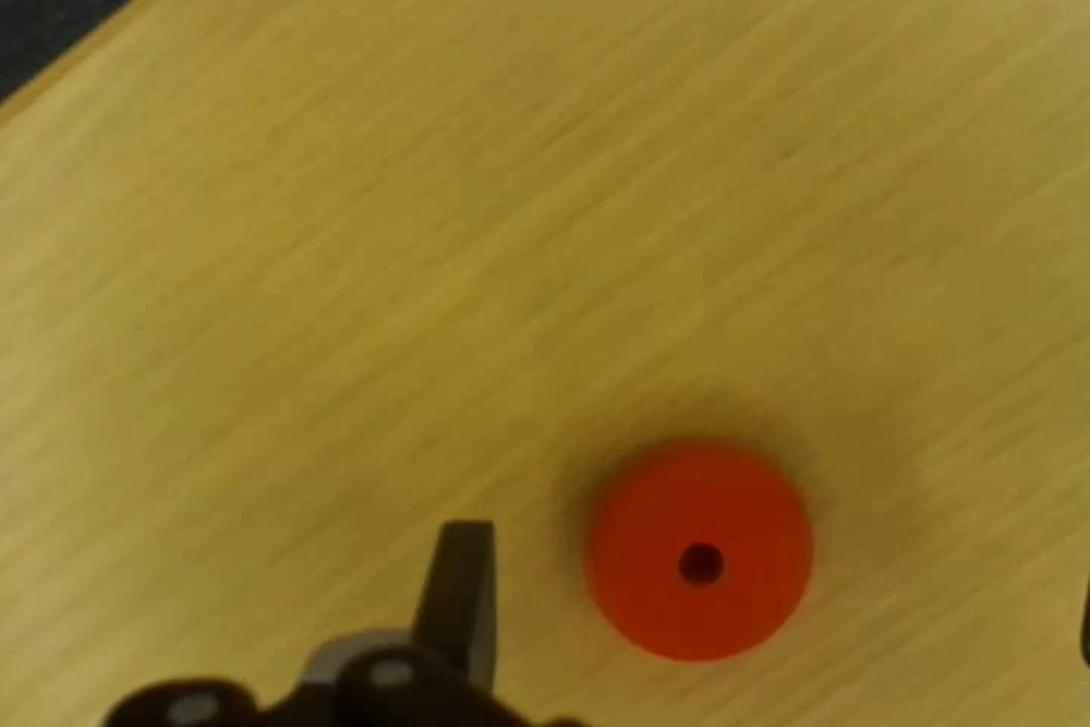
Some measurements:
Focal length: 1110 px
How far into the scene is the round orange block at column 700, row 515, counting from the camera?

0.177 metres.

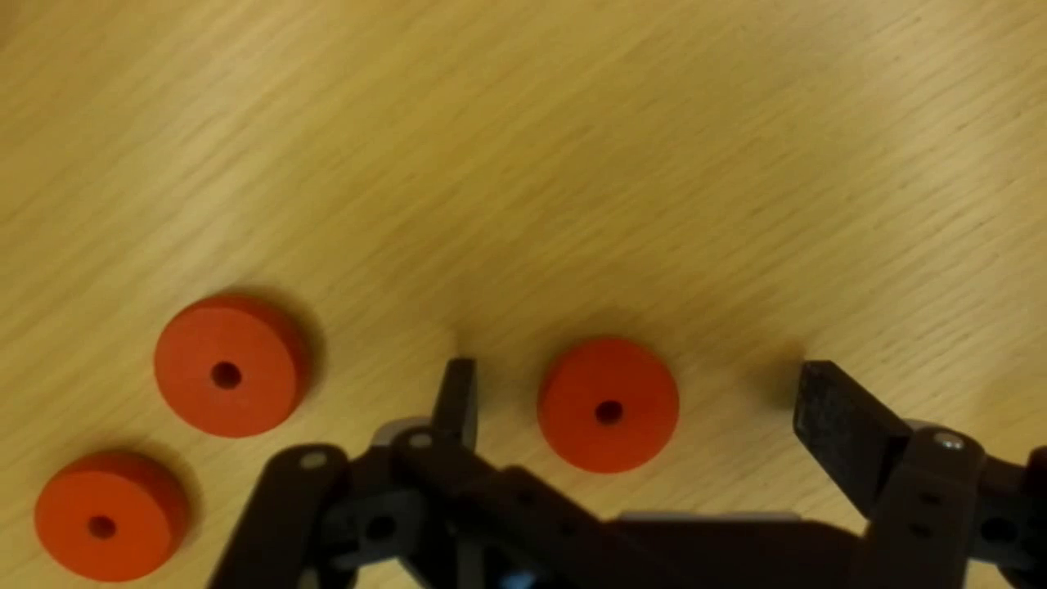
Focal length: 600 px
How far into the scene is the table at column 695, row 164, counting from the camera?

0.148 metres.

